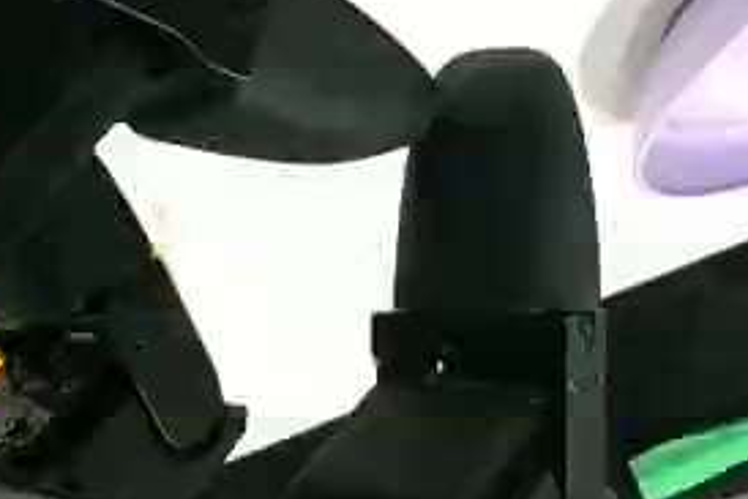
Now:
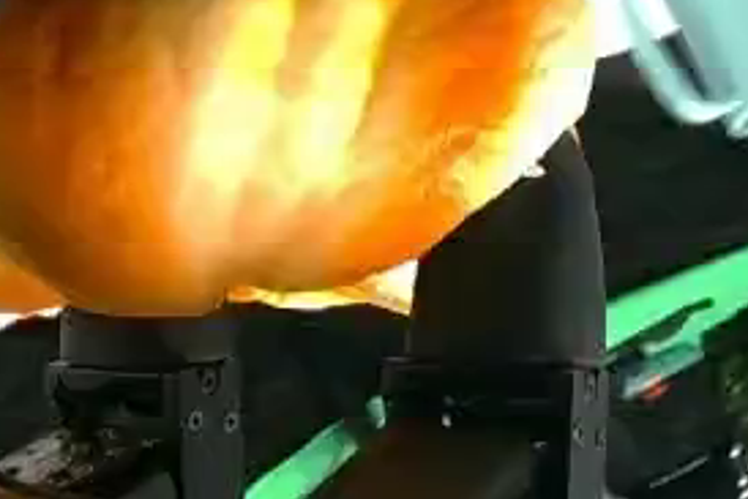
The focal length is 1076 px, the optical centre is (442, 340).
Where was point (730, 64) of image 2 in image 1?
out of view
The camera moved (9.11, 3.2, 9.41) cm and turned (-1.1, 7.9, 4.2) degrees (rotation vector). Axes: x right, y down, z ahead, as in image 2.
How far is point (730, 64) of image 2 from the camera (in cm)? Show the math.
In image 1: out of view, so can't triangulate
Depth ≈ 41.7 cm
